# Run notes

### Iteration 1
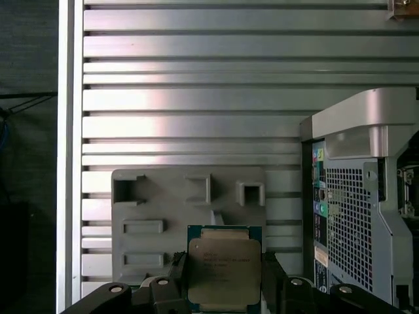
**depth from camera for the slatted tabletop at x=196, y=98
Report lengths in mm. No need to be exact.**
377

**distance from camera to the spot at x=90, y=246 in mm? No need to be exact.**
372

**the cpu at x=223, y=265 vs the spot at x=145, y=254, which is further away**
spot at x=145, y=254


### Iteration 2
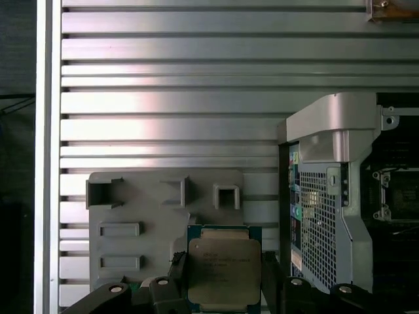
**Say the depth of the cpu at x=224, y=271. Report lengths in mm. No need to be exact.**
151

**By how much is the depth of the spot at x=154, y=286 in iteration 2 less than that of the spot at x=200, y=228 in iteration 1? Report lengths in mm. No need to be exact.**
52

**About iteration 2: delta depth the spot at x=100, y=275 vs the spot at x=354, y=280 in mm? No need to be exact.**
158


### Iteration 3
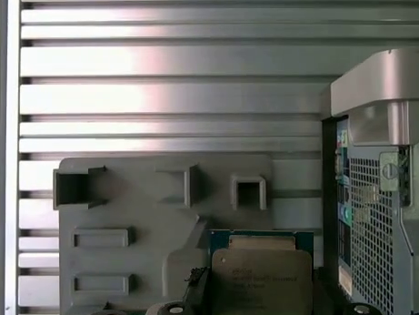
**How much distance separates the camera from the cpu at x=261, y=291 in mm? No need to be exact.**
152

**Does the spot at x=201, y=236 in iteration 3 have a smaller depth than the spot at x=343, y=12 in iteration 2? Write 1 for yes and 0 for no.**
1

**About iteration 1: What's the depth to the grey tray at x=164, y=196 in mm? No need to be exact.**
367

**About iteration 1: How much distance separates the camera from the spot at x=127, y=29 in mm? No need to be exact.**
381

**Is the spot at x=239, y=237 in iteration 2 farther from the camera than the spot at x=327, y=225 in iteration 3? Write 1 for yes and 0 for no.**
0

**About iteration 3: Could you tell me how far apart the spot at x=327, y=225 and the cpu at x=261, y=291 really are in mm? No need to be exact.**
220

